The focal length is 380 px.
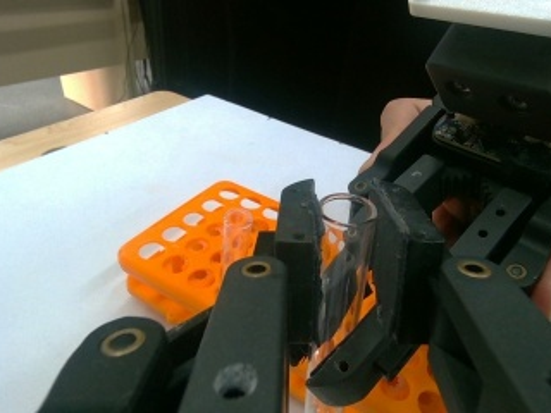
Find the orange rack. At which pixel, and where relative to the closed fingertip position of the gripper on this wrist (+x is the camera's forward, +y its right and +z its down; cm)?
(190, 250), offset (16.9, -8.0, 3.0)

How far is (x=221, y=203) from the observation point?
32.1 centimetres

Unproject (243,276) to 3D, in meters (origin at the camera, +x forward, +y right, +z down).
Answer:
(0.073, -0.006, 0.014)

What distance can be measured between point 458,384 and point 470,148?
9.2 centimetres

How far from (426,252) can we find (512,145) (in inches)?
3.03

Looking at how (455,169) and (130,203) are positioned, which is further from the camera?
(130,203)

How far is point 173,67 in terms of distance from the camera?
1.44 metres

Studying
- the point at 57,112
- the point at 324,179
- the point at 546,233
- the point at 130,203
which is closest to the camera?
the point at 546,233

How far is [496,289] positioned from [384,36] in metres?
1.08

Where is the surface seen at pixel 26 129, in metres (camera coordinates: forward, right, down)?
(1.851, -1.170, -0.362)

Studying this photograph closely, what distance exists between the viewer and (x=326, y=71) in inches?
45.45

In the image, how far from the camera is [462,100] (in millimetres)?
124

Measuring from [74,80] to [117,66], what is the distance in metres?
0.45

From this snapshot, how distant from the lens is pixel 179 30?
4.498ft

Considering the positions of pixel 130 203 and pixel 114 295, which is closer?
pixel 114 295

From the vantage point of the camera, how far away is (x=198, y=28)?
137.0 cm

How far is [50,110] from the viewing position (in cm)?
202.9

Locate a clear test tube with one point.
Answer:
(345,258)

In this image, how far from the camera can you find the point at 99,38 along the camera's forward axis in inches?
64.50
